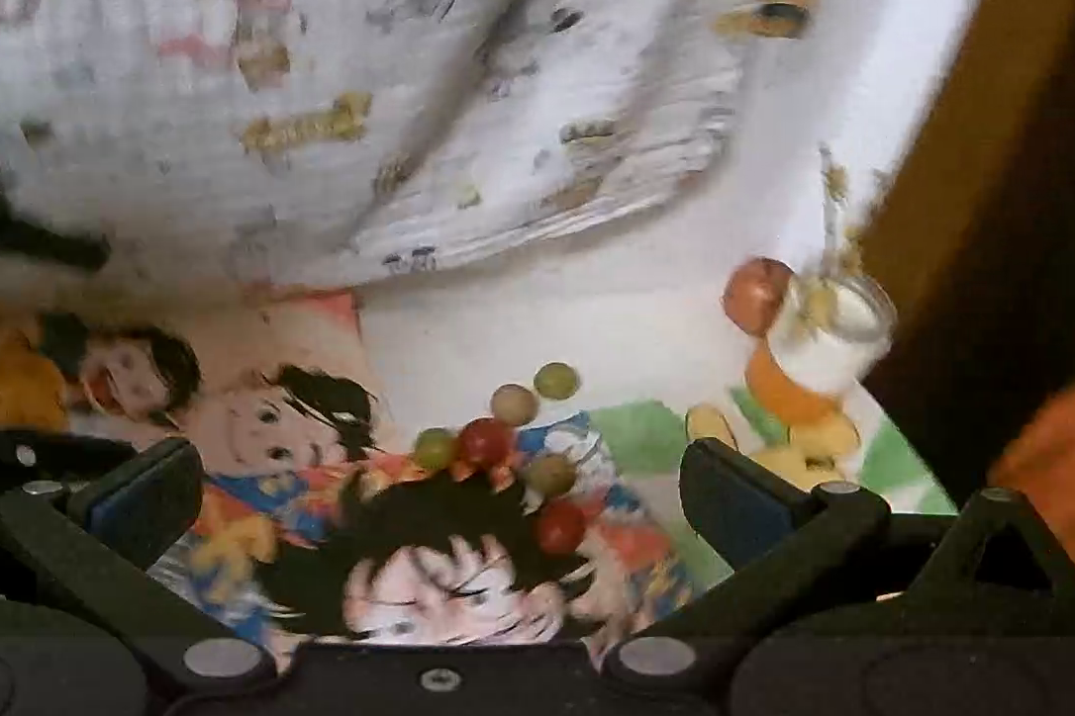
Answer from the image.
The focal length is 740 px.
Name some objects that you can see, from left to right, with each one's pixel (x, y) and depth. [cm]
- red grape: [485, 443]; 42.0 cm
- red grape: [561, 526]; 38.6 cm
- white glass jar: [800, 373]; 46.9 cm

